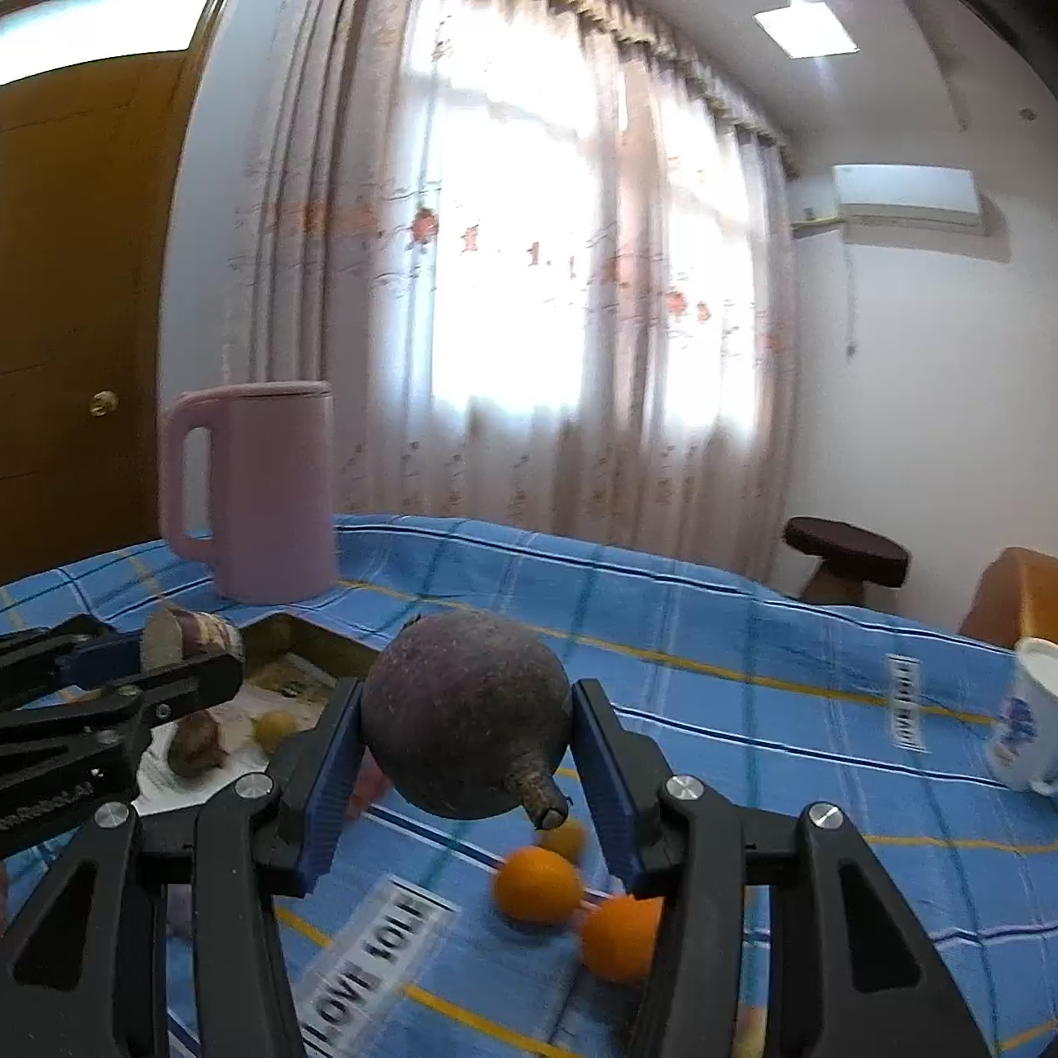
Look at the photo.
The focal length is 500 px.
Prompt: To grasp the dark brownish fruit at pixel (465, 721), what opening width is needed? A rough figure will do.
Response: Looks like 4 cm.

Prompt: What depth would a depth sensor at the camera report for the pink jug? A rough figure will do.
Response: The pink jug sits about 46 cm away.

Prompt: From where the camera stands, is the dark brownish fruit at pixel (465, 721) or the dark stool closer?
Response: The dark brownish fruit is in front.

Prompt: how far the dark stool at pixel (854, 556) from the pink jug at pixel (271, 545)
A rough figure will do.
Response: Estimated: 196 cm.

